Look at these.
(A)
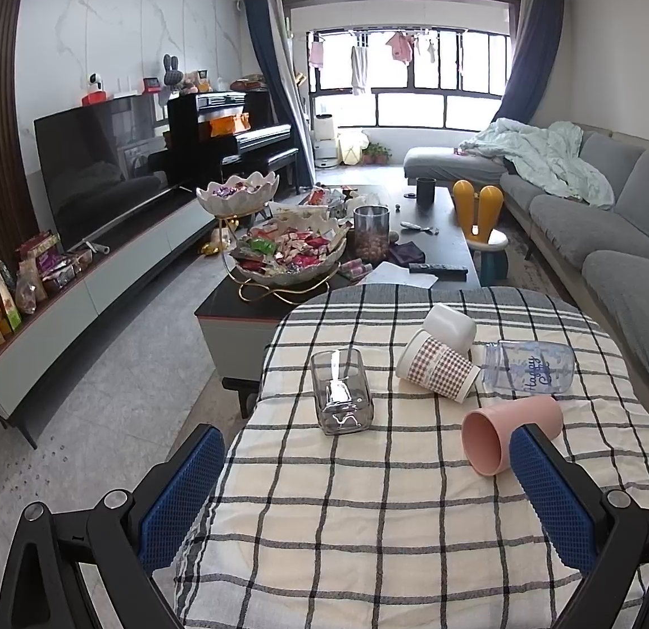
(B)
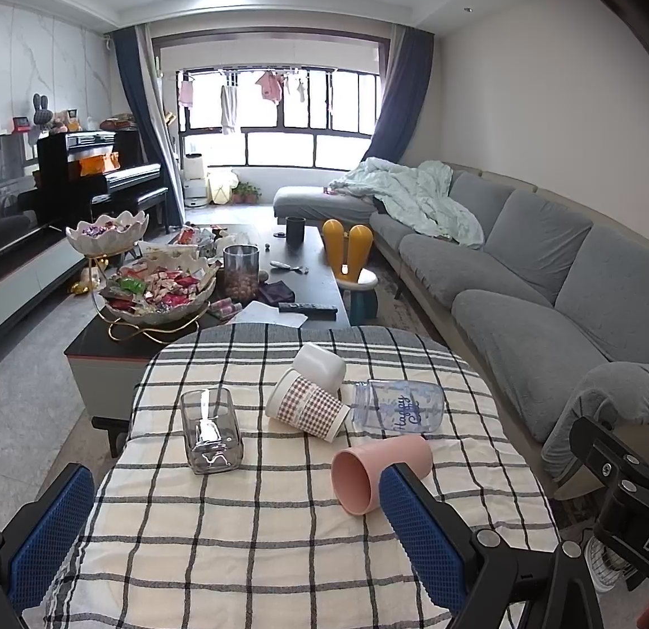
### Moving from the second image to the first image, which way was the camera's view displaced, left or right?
left

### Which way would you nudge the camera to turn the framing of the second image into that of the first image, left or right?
left

